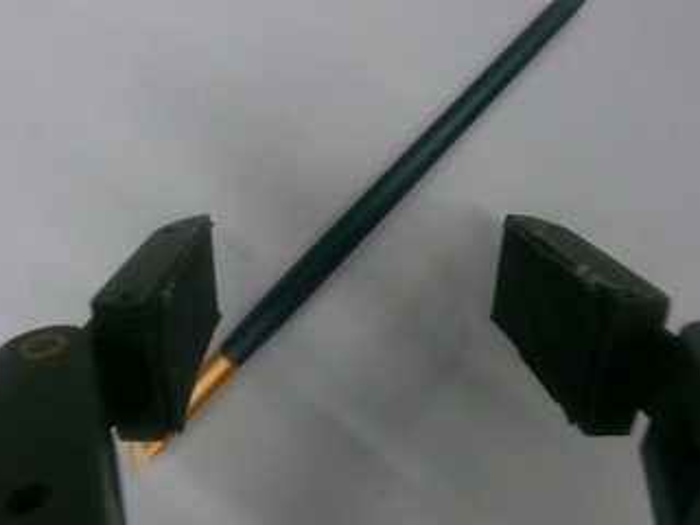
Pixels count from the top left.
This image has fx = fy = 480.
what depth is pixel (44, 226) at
About 12.2cm.
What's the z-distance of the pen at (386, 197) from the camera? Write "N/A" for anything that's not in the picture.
About 11.0cm.
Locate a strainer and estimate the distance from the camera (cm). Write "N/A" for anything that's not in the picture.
N/A
